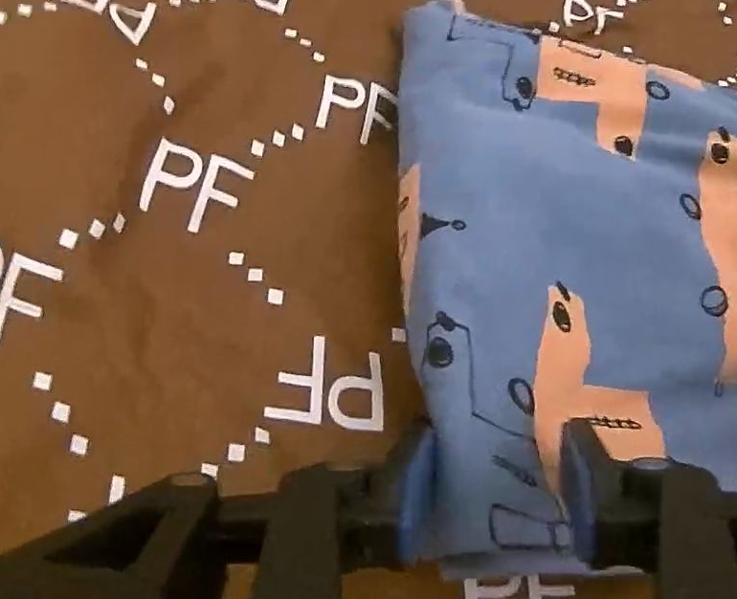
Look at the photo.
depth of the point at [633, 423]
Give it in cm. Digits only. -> 19
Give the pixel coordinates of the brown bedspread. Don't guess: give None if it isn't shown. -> [12, 97]
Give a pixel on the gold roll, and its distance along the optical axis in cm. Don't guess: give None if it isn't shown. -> None
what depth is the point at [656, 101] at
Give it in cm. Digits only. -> 23
